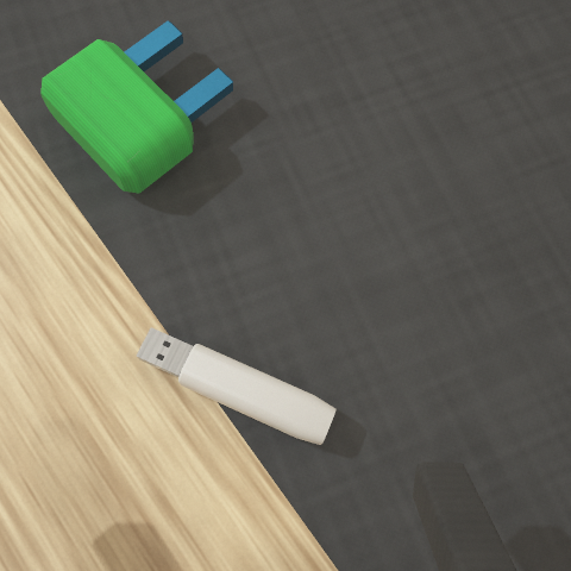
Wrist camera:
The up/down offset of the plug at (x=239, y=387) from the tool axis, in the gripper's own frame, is 0.4cm up.
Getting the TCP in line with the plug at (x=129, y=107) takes 2.1cm left and 6.5cm up.
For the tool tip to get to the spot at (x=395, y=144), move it 5.3cm right, 5.3cm up and 8.2cm forward.
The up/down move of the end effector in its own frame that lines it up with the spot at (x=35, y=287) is 2.0cm up.
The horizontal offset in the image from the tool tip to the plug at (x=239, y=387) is 0.8cm right.
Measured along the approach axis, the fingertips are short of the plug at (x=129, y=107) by 6.8cm.
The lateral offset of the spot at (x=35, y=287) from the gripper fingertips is 4.7cm left.
